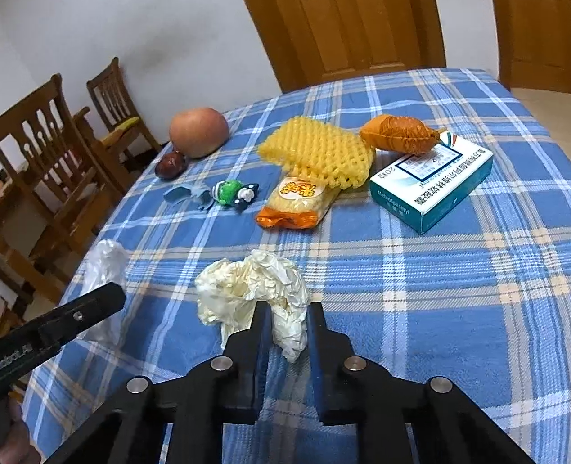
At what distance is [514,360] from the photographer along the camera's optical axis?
8.8cm

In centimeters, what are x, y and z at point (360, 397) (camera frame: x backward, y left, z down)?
(-6.5, -2.0, 4.5)

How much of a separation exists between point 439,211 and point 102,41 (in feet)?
7.00

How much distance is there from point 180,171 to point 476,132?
33.5cm

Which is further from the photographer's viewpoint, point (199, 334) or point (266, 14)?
point (266, 14)

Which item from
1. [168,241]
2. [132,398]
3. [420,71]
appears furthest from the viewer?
[420,71]

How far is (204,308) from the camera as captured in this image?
136 millimetres

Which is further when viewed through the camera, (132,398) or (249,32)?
(249,32)

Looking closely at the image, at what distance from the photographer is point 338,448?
9.6 cm

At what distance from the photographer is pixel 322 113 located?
31.4cm

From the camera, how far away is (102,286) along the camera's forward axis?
0.14 m

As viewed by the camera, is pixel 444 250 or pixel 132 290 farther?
pixel 132 290

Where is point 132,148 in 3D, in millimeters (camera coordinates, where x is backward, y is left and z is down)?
(-1876, 1199, -656)

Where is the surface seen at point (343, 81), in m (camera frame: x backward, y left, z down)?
(-0.373, -0.087, -0.230)

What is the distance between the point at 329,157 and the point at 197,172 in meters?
0.19

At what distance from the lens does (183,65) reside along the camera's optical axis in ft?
4.62

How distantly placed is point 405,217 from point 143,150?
86.25 inches

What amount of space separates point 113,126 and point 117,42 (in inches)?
25.40

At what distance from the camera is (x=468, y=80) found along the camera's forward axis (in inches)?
10.63

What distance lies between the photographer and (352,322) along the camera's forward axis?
137 millimetres

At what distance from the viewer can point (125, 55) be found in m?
1.33

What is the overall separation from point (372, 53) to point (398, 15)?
1.047 feet

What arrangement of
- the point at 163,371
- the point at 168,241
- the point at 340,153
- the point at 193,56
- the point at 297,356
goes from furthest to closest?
the point at 193,56 > the point at 168,241 > the point at 340,153 > the point at 163,371 > the point at 297,356
